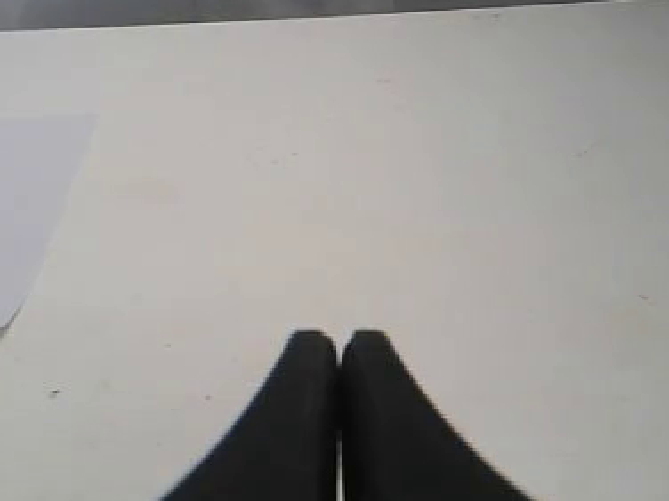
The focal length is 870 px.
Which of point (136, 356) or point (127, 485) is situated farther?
point (136, 356)

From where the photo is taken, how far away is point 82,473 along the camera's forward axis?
33.4 centimetres

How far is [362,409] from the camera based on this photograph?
95 millimetres

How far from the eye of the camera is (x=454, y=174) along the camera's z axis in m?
0.49

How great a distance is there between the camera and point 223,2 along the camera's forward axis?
828 millimetres

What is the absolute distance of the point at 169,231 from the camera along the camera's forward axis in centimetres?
45.7

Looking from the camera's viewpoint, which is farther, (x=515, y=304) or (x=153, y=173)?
(x=153, y=173)

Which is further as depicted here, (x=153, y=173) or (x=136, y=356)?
(x=153, y=173)

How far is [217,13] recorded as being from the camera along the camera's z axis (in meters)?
0.83

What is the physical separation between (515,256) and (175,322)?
166 millimetres

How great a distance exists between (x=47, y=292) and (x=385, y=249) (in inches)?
6.49

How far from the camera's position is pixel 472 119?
1.778 feet

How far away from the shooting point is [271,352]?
1.255 feet

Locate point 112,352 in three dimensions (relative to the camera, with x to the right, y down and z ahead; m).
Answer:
(-0.097, 0.044, 0.385)

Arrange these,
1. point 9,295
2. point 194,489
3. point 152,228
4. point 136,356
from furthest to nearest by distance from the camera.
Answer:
point 152,228, point 9,295, point 136,356, point 194,489

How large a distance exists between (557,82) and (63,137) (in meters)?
0.32

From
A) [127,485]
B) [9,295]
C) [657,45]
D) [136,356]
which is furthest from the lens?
[657,45]

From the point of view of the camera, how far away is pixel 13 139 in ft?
1.78

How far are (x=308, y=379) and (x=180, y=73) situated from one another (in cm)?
53.6

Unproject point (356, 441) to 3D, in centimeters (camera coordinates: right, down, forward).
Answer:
(0.2, 1.9, 9.1)

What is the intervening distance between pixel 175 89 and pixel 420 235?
9.09 inches

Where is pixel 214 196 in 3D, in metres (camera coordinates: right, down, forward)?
(-0.066, -0.030, 0.481)

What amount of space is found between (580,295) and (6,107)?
1.271ft
